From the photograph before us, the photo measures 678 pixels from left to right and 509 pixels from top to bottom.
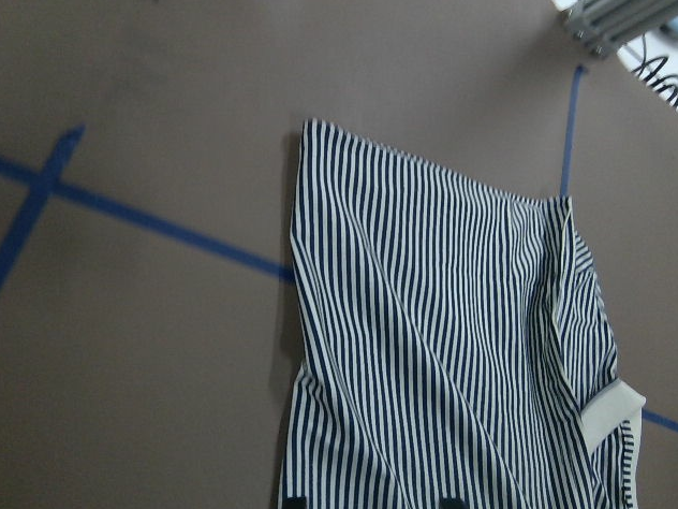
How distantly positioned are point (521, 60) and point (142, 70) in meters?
0.364

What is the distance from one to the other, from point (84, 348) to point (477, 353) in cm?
27.9

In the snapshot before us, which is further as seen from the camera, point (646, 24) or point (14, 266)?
point (646, 24)

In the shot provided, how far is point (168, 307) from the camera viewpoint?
0.949 feet

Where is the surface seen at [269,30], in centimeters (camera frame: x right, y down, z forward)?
(-4.9, -16.0, 35.7)

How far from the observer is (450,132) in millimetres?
426

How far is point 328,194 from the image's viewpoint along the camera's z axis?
0.350 metres

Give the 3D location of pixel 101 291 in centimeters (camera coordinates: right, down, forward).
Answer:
(-13.0, 2.0, 27.3)

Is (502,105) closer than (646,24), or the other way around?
(502,105)

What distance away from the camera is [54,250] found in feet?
0.872

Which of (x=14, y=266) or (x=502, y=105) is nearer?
(x=14, y=266)

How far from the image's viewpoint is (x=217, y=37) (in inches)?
13.24

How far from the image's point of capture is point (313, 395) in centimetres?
32.2

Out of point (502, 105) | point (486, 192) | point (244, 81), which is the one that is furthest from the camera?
point (502, 105)

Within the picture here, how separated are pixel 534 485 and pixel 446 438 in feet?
0.321

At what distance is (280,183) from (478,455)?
0.812 ft

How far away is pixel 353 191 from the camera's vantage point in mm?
360

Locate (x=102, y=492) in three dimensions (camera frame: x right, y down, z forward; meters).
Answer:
(-0.123, 0.123, 0.257)

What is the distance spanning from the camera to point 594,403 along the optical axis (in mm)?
441

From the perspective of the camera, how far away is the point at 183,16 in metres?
0.327

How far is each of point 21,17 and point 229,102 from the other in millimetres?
122

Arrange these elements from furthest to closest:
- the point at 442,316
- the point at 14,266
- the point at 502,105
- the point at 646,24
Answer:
the point at 646,24 > the point at 502,105 > the point at 442,316 > the point at 14,266

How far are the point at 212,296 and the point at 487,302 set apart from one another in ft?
0.739
